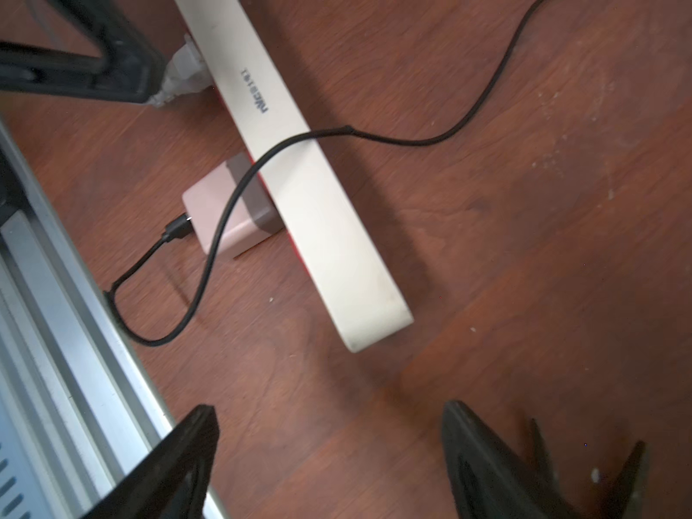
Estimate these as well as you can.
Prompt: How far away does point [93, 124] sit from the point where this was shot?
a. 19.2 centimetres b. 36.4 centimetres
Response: a

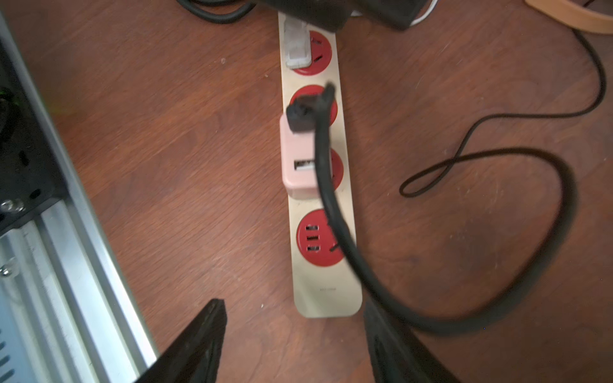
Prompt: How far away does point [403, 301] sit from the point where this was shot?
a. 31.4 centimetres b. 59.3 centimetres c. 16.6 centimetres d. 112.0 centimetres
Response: c

